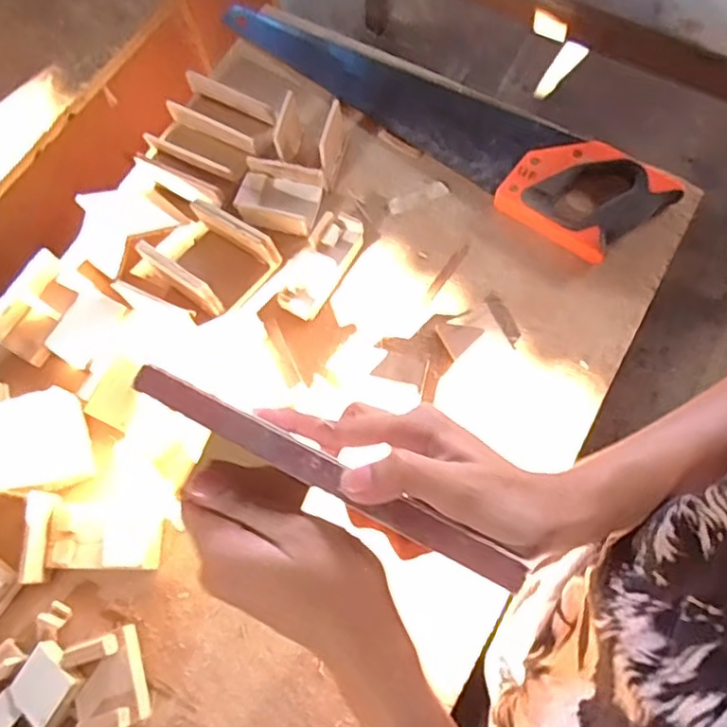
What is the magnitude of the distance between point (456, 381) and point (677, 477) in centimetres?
29.0

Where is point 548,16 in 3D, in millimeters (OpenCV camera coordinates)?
(402, -753, 1407)

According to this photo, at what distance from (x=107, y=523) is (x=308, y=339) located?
0.784 ft

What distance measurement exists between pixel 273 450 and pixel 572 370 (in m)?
0.387

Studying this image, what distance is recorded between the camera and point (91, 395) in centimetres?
59.0

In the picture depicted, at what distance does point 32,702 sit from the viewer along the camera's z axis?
1.654 feet

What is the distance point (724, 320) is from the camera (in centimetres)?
141.9

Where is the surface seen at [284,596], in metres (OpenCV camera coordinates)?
(-0.033, 0.098, 0.273)

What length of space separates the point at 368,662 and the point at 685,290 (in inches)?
55.27

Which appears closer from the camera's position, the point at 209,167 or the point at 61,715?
the point at 61,715

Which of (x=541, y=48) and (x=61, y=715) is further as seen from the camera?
(x=541, y=48)

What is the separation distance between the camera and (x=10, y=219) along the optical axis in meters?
0.776

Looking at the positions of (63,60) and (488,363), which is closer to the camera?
(488,363)

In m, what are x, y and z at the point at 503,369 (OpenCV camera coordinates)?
(0.128, 0.006, 0.596)

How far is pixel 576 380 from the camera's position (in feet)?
1.935

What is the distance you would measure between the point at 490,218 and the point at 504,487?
0.417 m

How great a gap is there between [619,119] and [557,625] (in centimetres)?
152.6

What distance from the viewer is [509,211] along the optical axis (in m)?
0.640

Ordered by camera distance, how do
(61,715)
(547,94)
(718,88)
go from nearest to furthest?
(61,715) < (718,88) < (547,94)

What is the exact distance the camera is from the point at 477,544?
27.8cm

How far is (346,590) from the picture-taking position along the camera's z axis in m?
0.275

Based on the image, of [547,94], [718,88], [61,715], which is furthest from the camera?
[547,94]

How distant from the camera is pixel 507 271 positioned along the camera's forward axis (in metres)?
0.627
